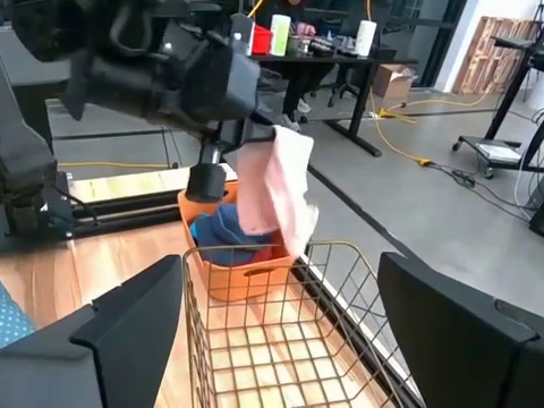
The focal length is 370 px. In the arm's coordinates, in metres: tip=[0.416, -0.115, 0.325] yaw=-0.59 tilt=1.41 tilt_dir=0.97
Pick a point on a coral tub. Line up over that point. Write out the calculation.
Coral tub: pixel (235, 278)
Going straight down, the gripper lands: below the image
Offset right in the image ≈ -0.014 m
Offset up in the image ≈ 0.292 m
Image right, in the arm's axes = (cos(yaw), sin(yaw)) = (cos(-0.59), sin(-0.59)) = (0.831, -0.556)
Image up, in the arm's axes = (-sin(yaw), cos(yaw)) = (0.556, 0.831)
Move = offset right · image right + offset up · image up = -0.014 · (0.831, -0.556) + 0.292 · (0.556, 0.831) = (0.151, 0.250) m
New position = tip + move = (0.416, -0.115) + (0.151, 0.250) = (0.567, 0.135) m
Distance to move = √(0.151² + 0.250²) = 0.292 m
Lined up before the move (within 0.02 m)? 0.292 ≥ 0.02, so no
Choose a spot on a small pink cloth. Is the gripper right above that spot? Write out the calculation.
Small pink cloth: pixel (281, 193)
Going straight down, the gripper lands: below the image
Offset right in the image ≈ 0.028 m
Offset up in the image ≈ 0.258 m
Image right, in the arm's axes = (cos(yaw), sin(yaw)) = (cos(-0.59), sin(-0.59)) = (0.831, -0.556)
Image up, in the arm's axes = (-sin(yaw), cos(yaw)) = (0.556, 0.831)
Move = offset right · image right + offset up · image up = 0.028 · (0.831, -0.556) + 0.258 · (0.556, 0.831) = (0.167, 0.199) m
New position = tip + move = (0.416, -0.115) + (0.167, 0.199) = (0.583, 0.084) m
Distance to move = √(0.167² + 0.199²) = 0.260 m
Lined up (within 0.02 m)? 0.260 ≥ 0.02, so no
